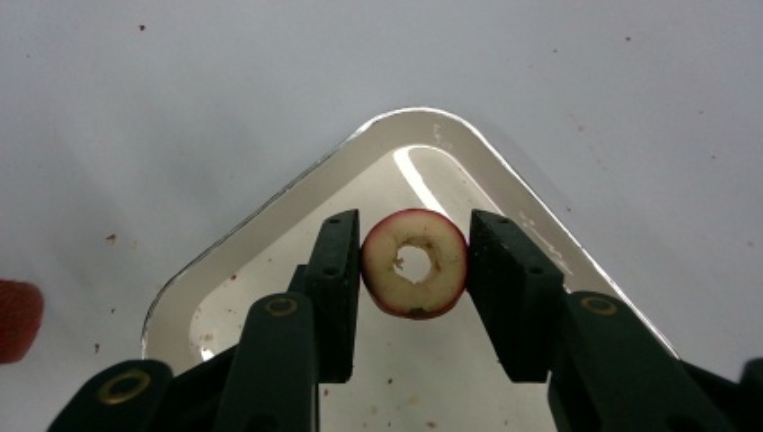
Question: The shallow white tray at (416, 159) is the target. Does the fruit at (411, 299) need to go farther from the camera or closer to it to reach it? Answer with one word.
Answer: Farther.

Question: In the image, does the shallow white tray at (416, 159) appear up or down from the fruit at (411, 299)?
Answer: Up.

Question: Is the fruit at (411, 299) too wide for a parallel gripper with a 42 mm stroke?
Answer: No.

